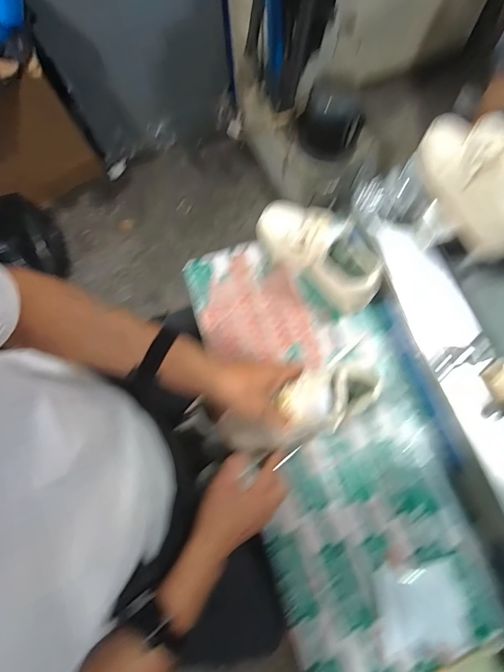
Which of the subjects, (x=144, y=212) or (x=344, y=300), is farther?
(x=144, y=212)

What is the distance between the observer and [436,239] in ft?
1.86

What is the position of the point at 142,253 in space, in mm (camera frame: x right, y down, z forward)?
(-442, -341, 1453)

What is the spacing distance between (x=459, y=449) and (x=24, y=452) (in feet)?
1.89

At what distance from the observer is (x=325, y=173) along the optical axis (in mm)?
1232

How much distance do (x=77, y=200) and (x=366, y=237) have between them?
1407 mm

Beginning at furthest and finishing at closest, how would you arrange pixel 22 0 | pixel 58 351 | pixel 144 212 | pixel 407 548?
1. pixel 144 212
2. pixel 22 0
3. pixel 407 548
4. pixel 58 351

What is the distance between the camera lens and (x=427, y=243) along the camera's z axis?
22.64 inches

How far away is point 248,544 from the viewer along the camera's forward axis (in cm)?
62.5

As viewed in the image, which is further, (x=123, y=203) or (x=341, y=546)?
(x=123, y=203)

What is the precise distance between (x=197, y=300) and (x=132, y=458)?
0.31 meters

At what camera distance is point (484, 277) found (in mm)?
634

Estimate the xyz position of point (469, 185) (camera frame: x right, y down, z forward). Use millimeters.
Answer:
(344, -239, 534)

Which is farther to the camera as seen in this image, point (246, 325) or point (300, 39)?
point (300, 39)

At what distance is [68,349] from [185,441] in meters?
0.24

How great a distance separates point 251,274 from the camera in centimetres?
65.7

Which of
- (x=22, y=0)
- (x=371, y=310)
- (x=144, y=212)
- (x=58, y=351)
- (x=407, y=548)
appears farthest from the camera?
(x=144, y=212)

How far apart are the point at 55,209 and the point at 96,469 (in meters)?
1.53

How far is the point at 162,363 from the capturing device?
44.0 centimetres

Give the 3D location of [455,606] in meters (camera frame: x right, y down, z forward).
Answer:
(0.288, 0.379, 0.507)

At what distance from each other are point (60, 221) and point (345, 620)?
165.9cm

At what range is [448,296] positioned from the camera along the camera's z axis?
57.7 centimetres

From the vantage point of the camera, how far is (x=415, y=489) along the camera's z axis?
549 millimetres
